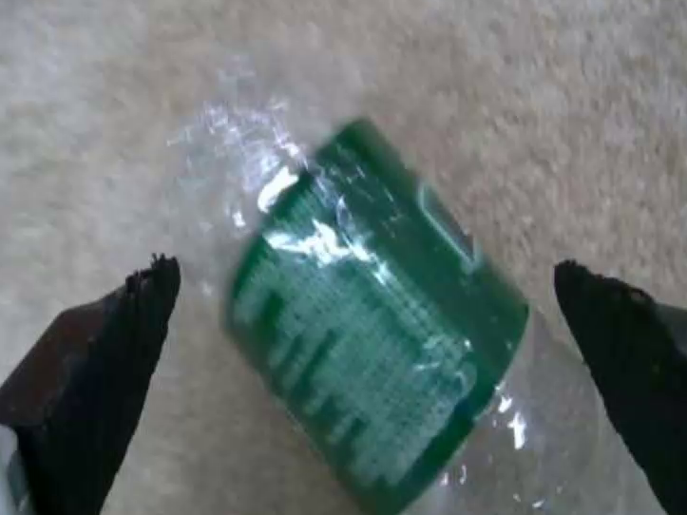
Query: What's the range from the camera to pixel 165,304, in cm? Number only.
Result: 11.1
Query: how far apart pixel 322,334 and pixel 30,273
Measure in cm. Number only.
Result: 11.6
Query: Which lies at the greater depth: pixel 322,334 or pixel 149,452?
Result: pixel 149,452
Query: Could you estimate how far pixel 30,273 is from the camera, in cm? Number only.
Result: 15.8
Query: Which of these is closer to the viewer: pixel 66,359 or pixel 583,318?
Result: pixel 66,359
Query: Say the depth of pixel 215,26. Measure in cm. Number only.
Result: 18.0
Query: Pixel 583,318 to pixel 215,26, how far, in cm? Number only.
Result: 14.9
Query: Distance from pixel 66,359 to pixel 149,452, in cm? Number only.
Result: 8.0
